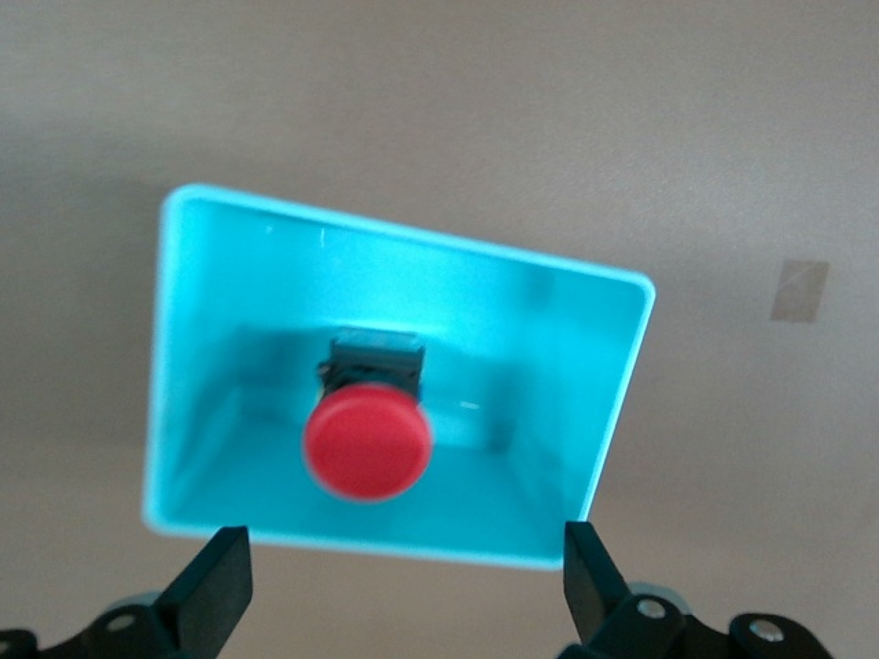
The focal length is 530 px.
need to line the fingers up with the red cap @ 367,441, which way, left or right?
left
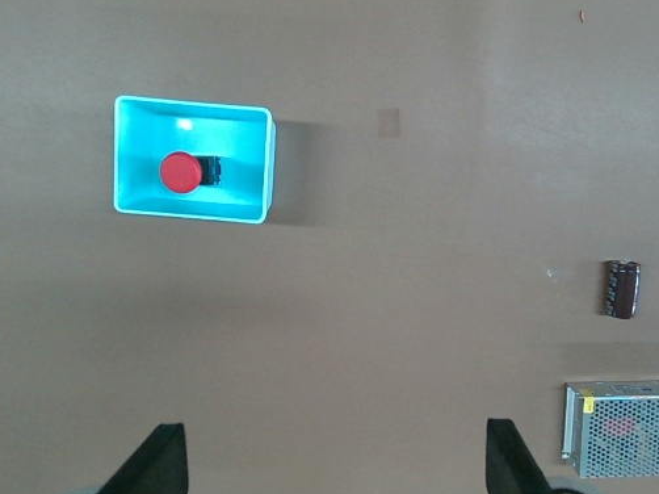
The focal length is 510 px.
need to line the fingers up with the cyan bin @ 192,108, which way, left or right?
left
